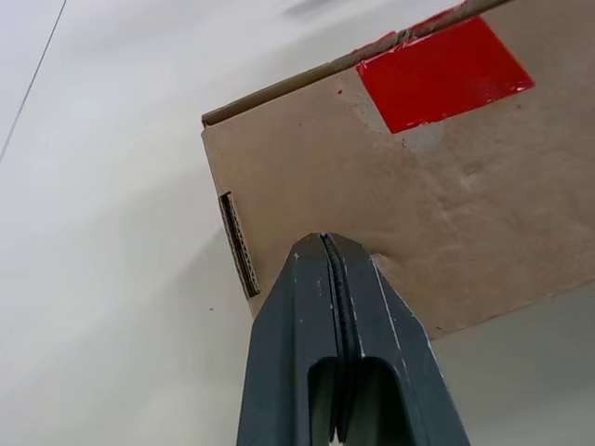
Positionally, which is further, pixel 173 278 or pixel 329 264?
pixel 173 278

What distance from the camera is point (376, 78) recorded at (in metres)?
0.121

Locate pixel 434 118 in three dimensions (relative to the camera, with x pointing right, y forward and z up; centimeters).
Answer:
(4.3, 11.2, 3.2)

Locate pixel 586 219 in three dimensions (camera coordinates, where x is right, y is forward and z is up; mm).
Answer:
(73, 91, 1)

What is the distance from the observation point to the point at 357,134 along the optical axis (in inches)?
4.54

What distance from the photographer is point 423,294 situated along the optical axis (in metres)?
0.094

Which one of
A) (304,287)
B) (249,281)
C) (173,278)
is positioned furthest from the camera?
(173,278)

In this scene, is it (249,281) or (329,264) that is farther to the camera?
(249,281)

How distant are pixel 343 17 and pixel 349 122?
0.137 meters

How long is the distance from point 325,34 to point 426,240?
0.551 feet

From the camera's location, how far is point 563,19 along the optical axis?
4.58 inches

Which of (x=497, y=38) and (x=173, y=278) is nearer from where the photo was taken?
(x=497, y=38)

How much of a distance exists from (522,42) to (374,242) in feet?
0.273

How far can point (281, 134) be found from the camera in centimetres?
12.0

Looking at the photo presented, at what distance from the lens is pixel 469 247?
95 mm

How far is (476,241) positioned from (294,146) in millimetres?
60

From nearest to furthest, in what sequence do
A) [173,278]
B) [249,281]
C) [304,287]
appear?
1. [304,287]
2. [249,281]
3. [173,278]

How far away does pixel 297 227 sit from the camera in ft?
0.355

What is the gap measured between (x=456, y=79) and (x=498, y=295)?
0.070m

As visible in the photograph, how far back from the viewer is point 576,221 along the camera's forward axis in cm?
9.1

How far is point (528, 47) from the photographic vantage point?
115 millimetres

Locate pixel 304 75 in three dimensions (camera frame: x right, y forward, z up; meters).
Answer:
(0.003, 0.126, 0.051)

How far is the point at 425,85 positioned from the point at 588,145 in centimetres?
4.9
